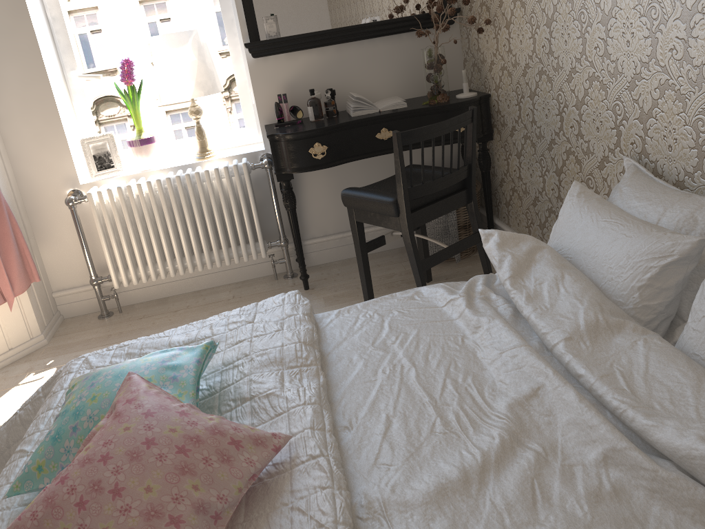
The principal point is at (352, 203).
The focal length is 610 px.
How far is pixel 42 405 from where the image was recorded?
1.51 meters

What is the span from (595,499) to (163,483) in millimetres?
677

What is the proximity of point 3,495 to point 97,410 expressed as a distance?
0.24 metres

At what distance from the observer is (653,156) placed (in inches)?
71.0

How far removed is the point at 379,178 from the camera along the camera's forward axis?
3348 millimetres

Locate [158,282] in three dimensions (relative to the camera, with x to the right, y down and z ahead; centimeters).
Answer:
(-105, 43, 328)

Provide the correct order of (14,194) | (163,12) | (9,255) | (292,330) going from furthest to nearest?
(163,12) → (14,194) → (9,255) → (292,330)

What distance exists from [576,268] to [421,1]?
199cm

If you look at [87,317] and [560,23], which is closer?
[560,23]

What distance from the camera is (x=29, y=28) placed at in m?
2.87

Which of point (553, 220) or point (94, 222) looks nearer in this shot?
point (553, 220)

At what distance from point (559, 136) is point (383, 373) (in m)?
1.36

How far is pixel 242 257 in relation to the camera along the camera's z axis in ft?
10.9

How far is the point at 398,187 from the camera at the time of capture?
231 centimetres

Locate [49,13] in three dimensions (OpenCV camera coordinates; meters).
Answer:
(-1.54, -0.96, 3.08)

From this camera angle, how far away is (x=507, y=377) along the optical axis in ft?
4.23

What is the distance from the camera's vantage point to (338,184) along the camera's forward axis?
3.32 meters

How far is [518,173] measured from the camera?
2824 mm

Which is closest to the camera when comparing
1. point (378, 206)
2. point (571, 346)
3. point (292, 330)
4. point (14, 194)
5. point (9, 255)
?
point (571, 346)

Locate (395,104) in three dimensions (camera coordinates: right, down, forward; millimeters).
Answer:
(210, -483, 2970)

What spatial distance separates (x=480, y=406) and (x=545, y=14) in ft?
5.21

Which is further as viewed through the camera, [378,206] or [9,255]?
[9,255]

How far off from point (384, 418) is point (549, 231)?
1.61 m
